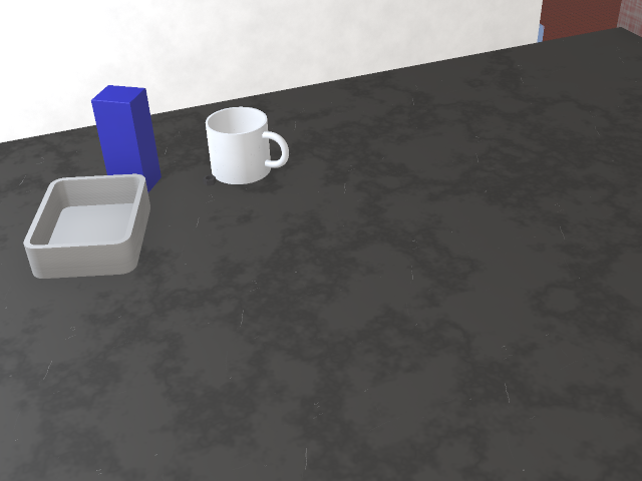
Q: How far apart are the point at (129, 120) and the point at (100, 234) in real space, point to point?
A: 155 millimeters
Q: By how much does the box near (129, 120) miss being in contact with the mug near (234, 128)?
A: 72 millimeters
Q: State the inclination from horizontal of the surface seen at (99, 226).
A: 0 degrees
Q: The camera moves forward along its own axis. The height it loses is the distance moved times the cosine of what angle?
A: 55 degrees
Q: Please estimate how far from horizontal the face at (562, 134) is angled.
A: 0 degrees
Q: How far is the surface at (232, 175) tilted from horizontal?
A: 90 degrees
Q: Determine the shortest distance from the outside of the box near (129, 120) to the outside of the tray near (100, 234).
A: 18 millimeters
